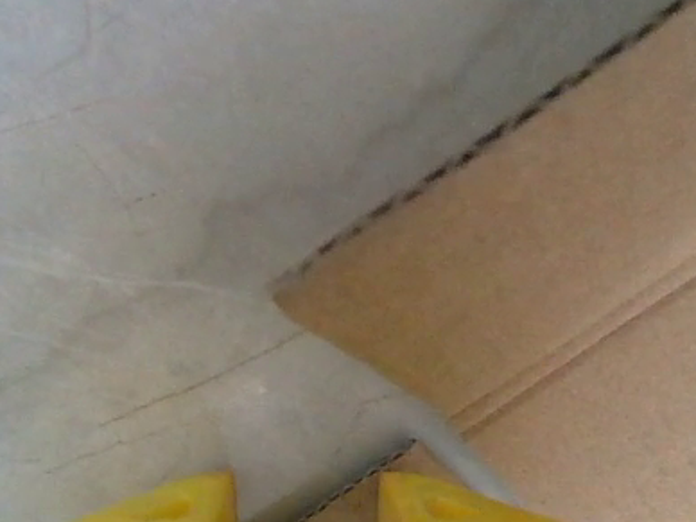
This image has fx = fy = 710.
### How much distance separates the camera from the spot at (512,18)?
7.3 cm

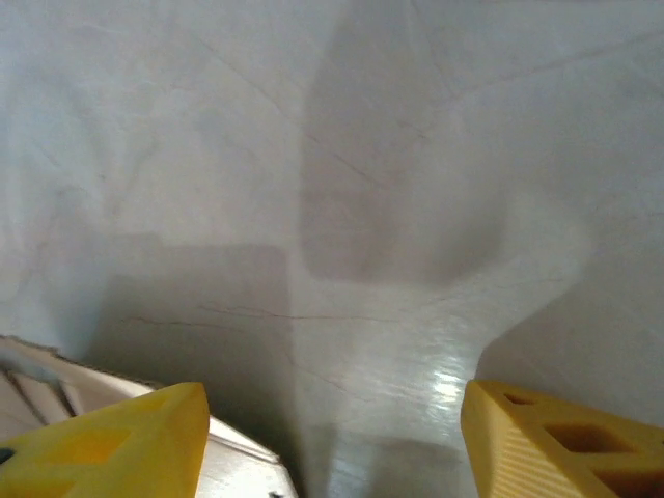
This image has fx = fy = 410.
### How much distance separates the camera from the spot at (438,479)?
10.9 cm

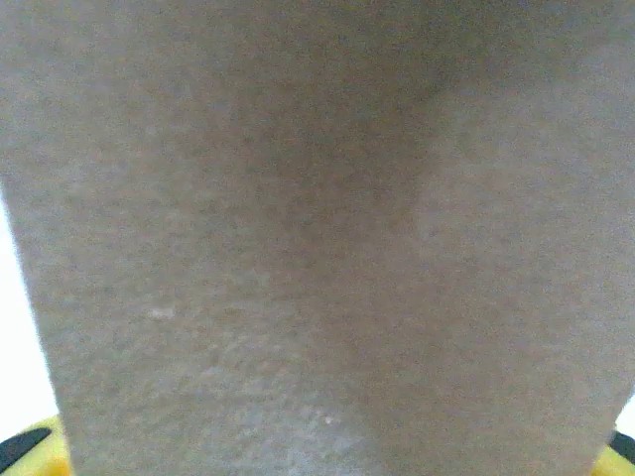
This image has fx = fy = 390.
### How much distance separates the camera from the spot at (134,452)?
4.9 cm

